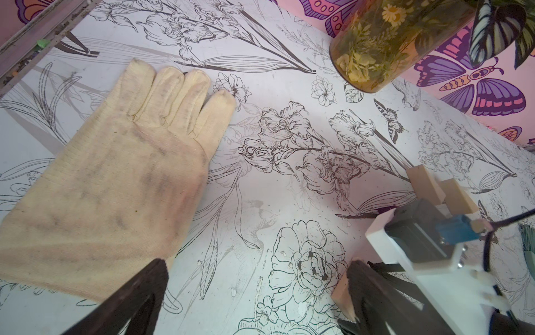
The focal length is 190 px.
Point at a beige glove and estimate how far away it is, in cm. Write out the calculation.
Location: (103, 215)
Edge pixels: (66, 146), (182, 241)
Apparent size = √((182 − 66)² + (241 − 146)²) = 150 px
Real size ≈ 14.3 cm
Depth = focal length × real size / apparent size = 190 × 14.3 / 150 = 18.1 cm
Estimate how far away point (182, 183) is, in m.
0.199
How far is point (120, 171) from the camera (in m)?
0.188
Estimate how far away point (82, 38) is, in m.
0.234
